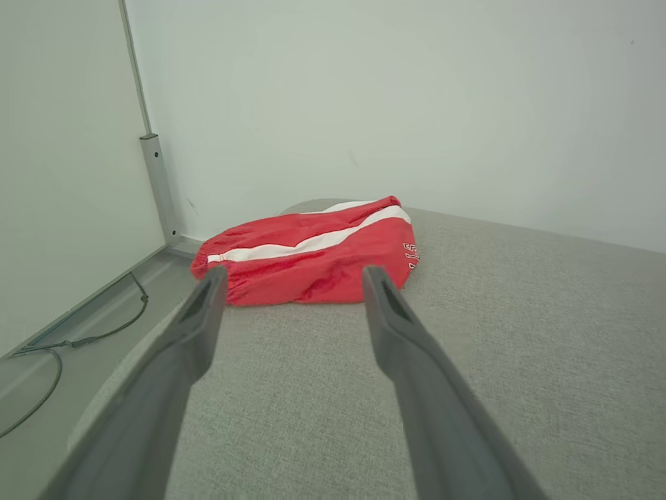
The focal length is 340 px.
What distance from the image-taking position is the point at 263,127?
27.73 inches

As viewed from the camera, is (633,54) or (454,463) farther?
(633,54)

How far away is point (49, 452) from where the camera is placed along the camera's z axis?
50.4 cm

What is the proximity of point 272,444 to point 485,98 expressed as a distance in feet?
1.920

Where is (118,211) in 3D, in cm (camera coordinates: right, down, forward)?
(-49.5, -8.8, 72.0)

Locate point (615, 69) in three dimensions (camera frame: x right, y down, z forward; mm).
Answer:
(401, -257, 509)

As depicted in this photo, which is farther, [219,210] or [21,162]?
[219,210]

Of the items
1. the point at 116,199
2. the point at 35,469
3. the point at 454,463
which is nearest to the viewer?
the point at 454,463

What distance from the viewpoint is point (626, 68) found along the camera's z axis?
1.657ft

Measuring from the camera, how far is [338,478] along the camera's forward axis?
0.213m

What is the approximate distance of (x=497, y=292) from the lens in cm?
34.6

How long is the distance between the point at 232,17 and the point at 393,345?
740 mm

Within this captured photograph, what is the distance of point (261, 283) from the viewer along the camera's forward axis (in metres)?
0.316

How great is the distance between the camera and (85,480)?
0.153 ft

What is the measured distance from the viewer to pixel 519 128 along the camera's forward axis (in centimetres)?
57.9

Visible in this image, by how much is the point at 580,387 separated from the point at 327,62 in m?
0.591

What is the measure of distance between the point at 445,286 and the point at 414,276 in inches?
1.23

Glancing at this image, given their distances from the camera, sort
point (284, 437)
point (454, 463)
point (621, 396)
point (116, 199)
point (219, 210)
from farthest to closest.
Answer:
point (219, 210) → point (116, 199) → point (621, 396) → point (284, 437) → point (454, 463)

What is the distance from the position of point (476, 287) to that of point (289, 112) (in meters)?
0.505

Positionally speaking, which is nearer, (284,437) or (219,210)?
(284,437)

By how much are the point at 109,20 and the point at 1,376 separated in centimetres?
76.0

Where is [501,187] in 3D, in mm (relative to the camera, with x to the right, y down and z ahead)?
(291, -109, 631)

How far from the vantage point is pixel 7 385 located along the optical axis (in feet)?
1.954
